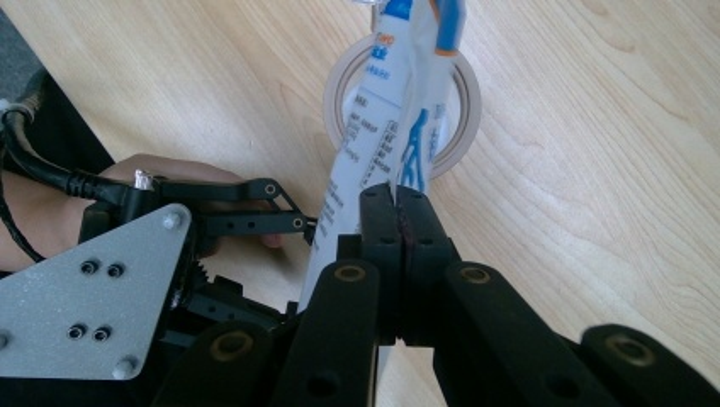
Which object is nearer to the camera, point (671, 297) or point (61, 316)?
point (61, 316)

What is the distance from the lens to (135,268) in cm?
12.5

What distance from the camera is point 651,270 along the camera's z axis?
0.892 feet

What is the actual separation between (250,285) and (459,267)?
0.236 metres

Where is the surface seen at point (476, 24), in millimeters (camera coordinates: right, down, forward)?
(86, -132, 272)

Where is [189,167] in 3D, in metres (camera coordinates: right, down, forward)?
(-0.102, -0.022, 0.220)

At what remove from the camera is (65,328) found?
0.395ft

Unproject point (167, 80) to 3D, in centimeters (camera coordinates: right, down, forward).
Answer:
(-14.7, -9.4, 28.1)

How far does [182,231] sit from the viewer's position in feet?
0.414

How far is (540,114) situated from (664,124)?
9.0 centimetres

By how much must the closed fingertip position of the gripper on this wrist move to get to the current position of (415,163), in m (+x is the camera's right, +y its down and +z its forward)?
(0.012, -0.021, 0.026)

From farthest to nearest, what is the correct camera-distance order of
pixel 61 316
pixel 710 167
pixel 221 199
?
pixel 710 167
pixel 221 199
pixel 61 316

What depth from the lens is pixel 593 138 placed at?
0.271 metres

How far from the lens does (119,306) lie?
0.124 meters

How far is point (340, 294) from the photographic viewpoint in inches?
2.65

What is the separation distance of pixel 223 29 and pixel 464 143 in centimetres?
20.9

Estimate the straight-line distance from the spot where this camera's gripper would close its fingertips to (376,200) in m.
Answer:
0.009

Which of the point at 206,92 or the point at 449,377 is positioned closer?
the point at 449,377

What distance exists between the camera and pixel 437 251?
7.9 centimetres

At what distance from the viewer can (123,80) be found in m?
0.283

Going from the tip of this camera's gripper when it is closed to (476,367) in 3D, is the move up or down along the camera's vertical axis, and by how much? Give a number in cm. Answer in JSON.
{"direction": "down", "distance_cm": 2.0}

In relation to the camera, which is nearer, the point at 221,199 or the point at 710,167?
the point at 221,199

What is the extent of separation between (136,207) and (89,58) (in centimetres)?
22.7

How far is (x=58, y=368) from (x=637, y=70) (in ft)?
1.213

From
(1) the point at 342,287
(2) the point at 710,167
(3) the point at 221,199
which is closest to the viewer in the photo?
(1) the point at 342,287

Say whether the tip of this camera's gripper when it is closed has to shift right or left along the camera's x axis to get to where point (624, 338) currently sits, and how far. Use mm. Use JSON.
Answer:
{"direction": "right", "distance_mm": 33}

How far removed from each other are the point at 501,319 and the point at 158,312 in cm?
11.6
